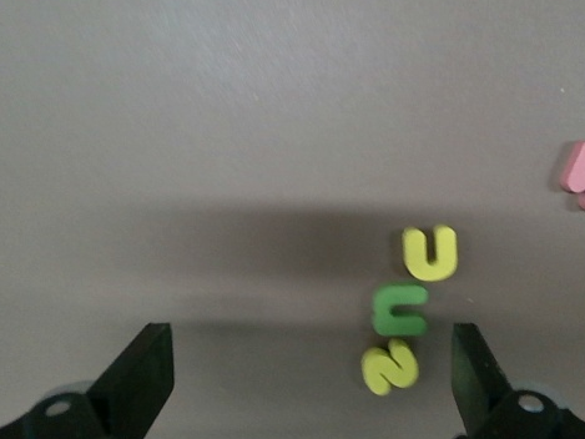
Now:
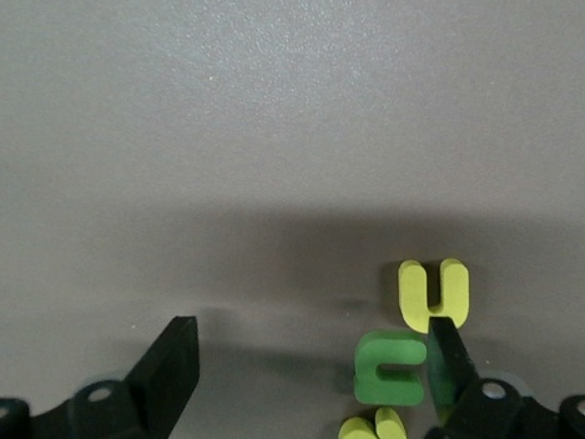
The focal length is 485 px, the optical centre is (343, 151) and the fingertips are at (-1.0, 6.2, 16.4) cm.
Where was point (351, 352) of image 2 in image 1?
[370, 297]
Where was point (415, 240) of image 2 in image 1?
[415, 212]
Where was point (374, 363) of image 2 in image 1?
[388, 305]
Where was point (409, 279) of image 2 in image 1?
[412, 242]
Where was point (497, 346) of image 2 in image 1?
[479, 288]
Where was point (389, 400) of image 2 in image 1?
[401, 332]
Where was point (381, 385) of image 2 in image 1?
[393, 321]
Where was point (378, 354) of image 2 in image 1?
[391, 298]
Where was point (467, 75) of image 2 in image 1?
[445, 84]
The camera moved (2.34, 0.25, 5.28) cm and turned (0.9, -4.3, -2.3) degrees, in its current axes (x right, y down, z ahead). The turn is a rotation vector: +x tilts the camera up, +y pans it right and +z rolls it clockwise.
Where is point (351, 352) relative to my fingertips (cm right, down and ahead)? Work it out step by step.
Same point in image 1: (370, 297)
Lens distortion: small
Without the rotation = (370, 297) rotated by (-0.9, 4.3, 2.3) degrees = (401, 308)
Disparity in x = 401 - 351 = 50 px
Pixels from centre = 401 - 343 = 58 px
Depth = (focal length × move right - pixels from centre × move ahead) / disparity = (485 × 2.34 - 58 × 5.28) / 50 = (1134.9 - 306.24) / 50 = 828.66 / 50 = 16.6 cm
Right of the camera = (x - centre x) × depth / focal length = (351 - 343) × 16.6 / 485 = 0.3 cm
Down from the camera = (y - centre y) × depth / focal length = (352 - 151) × 16.6 / 485 = 6.9 cm
From the fingertips = (right, down, depth) - fingertips = (0.3, 6.9, 16.6) - (-1.0, 6.2, 16.4) = (1.3, 0.7, 0.2) cm
If I closed now, would that point be between the fingertips? yes
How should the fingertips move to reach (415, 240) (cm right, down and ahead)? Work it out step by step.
Same point in image 1: (415, 212)
Lens distortion: small
Without the rotation = (415, 212) rotated by (-0.9, 4.3, 2.3) degrees = (450, 224)
Disparity in x = 450 - 415 = 35 px
Pixels from centre = 450 - 343 = 107 px
Depth = (focal length × move right - pixels from centre × move ahead) / disparity = (485 × 2.34 - 107 × 5.28) / 35 = (1134.9 - 564.96) / 35 = 569.94 / 35 = 16.3 cm
Right of the camera = (x - centre x) × depth / focal length = (415 - 343) × 16.3 / 485 = 2.4 cm
Down from the camera = (y - centre y) × depth / focal length = (240 - 151) × 16.3 / 485 = 3.0 cm
From the fingertips = (right, down, depth) - fingertips = (2.4, 3.0, 16.3) - (-1.0, 6.2, 16.4) = (3.4, -3.2, -0.1) cm
If I closed now, would that point be between the fingertips? no
